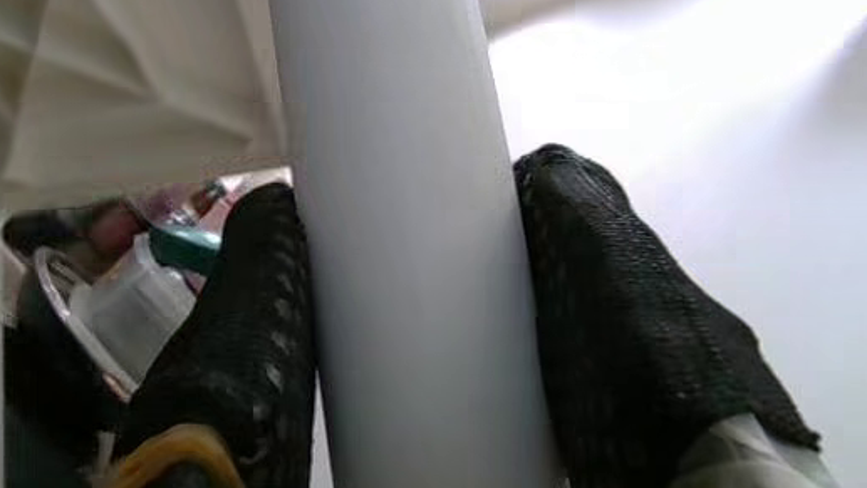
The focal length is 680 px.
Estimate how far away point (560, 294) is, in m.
0.072
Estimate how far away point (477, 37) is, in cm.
9.0
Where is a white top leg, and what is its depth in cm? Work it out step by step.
Pixel: (384, 217)
Edge pixels: (298, 197), (511, 169)
Apparent size = √((511 − 298)² + (197 − 169)²) = 215 px
Physical size ≈ 2.7 cm
Depth = focal length × physical size / apparent size = 680 × 2.7 / 215 = 8.5 cm
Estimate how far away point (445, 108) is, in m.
0.082
